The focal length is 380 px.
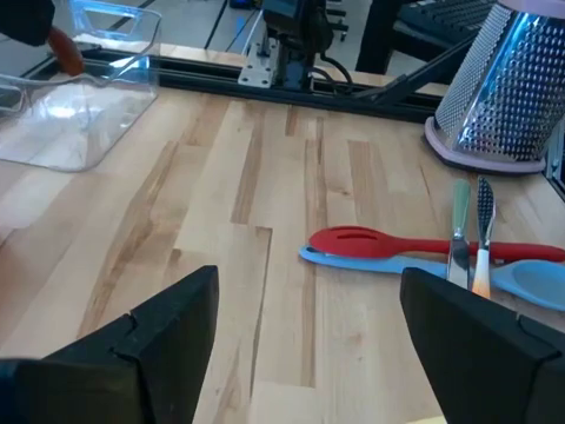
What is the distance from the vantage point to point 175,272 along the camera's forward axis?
32.6 cm

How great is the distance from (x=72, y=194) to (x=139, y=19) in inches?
11.22

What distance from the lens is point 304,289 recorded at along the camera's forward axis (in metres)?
0.33

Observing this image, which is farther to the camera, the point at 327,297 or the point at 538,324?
the point at 327,297

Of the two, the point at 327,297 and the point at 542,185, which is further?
the point at 542,185

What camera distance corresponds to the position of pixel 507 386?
0.07 metres

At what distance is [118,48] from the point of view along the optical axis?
0.62 m

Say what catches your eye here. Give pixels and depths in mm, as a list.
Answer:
- red spoon (427, 245): 369 mm

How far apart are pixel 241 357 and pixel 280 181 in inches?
8.55

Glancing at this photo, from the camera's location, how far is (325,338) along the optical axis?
0.30 metres

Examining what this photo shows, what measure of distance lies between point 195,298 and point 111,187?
13.99 inches

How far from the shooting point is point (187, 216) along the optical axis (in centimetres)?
38.0

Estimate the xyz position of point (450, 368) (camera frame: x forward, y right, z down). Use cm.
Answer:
(8.3, 3.7, 3.4)

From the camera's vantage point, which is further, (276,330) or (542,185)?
(542,185)

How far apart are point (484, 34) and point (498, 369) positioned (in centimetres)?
48.7

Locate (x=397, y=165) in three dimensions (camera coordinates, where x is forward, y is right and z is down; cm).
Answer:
(49.6, 14.8, -6.0)

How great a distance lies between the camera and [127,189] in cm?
39.9

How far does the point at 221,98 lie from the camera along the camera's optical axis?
22.70 inches
